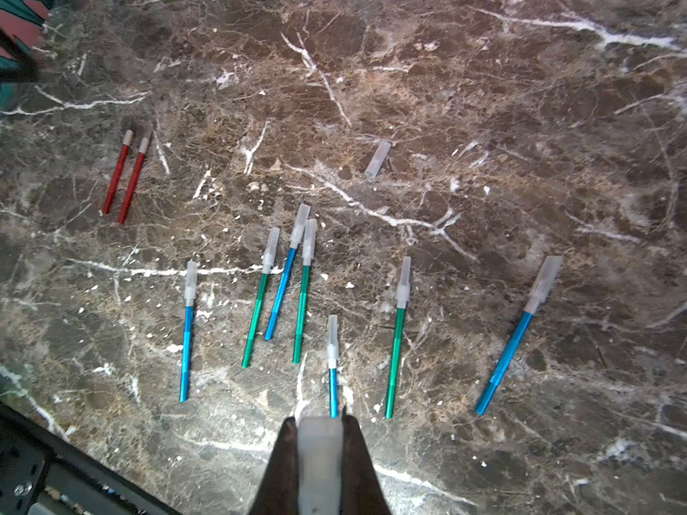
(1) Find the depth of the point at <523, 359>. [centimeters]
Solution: Roughly 27.2 cm from the viewpoint.
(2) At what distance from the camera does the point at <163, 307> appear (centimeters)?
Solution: It's 32.1 cm away.
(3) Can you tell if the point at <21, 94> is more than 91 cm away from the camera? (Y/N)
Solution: N
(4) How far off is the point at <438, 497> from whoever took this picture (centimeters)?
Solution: Its depth is about 25.4 cm.
